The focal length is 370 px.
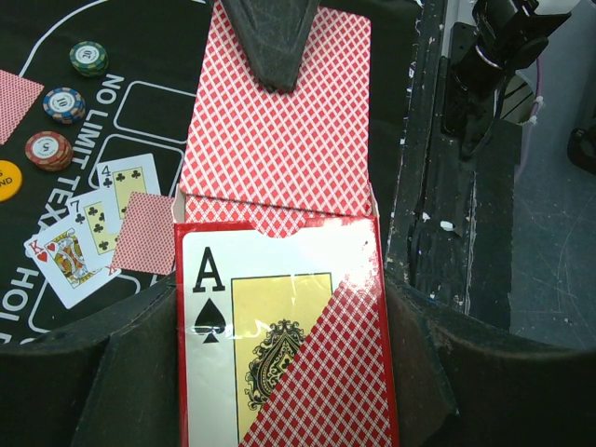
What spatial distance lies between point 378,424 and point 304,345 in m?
0.04

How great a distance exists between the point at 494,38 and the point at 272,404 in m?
0.47

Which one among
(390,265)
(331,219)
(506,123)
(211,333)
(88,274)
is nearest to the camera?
(211,333)

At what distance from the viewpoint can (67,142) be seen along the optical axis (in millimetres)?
402

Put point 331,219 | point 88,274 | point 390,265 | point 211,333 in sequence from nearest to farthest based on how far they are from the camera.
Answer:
point 211,333 < point 331,219 < point 88,274 < point 390,265

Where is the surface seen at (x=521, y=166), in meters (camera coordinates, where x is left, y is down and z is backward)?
(-0.311, -0.082, -0.489)

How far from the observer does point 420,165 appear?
0.47 metres

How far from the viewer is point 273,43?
0.410 ft

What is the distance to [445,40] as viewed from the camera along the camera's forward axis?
0.54 meters

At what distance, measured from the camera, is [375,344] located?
7.2cm

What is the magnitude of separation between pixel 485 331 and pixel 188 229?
8.3cm

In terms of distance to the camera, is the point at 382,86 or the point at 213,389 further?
the point at 382,86

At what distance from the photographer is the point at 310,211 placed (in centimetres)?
11.9

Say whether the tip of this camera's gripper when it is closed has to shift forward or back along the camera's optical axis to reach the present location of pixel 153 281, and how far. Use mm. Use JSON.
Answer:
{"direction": "forward", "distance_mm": 235}

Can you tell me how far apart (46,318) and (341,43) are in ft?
1.25

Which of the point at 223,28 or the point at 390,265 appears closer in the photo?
the point at 223,28

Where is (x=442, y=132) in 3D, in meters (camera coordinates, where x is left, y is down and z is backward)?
(-0.205, -0.127, -0.491)

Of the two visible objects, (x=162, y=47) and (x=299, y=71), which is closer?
(x=299, y=71)

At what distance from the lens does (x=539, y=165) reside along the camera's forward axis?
493 millimetres

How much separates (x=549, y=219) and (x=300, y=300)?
0.49 metres

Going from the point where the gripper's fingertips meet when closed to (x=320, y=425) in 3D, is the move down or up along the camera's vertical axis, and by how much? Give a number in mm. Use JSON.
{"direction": "down", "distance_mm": 39}

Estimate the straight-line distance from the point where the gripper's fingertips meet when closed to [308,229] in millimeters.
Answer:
38

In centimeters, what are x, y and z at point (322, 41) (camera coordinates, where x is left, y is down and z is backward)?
(-1.2, -7.1, -13.9)

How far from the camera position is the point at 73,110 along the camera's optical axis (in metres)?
0.41

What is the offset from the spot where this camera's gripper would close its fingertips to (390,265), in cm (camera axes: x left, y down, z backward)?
(-11.9, 2.8, -27.9)

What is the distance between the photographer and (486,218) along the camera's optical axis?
18.02 inches

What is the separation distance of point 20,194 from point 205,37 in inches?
11.75
